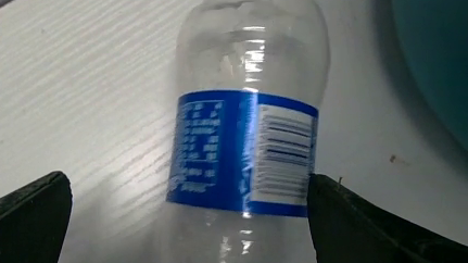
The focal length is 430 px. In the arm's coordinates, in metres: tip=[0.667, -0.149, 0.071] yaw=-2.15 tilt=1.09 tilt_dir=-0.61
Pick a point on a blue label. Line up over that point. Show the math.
Blue label: pixel (243, 153)
Spot straight below the gripper: (187, 183)
Offset right in the image ≈ 0.018 m
Offset up in the image ≈ 0.008 m
Image right, in the arm's axes = (cos(yaw), sin(yaw)) = (cos(-2.15), sin(-2.15)) = (-0.547, -0.837)
Image up, in the arm's axes = (-sin(yaw), cos(yaw)) = (0.837, -0.547)
Move = offset right × image right + offset up × image up = 0.018 × (-0.547, -0.837) + 0.008 × (0.837, -0.547) = (-0.003, -0.019) m
Target = tip + move = (0.667, -0.149) + (-0.003, -0.019) = (0.664, -0.168) m
Distance to move = √((-0.003)² + (-0.019)²) = 0.019 m
Lined up already (within 0.02 m)? 0.019 < 0.02, so yes
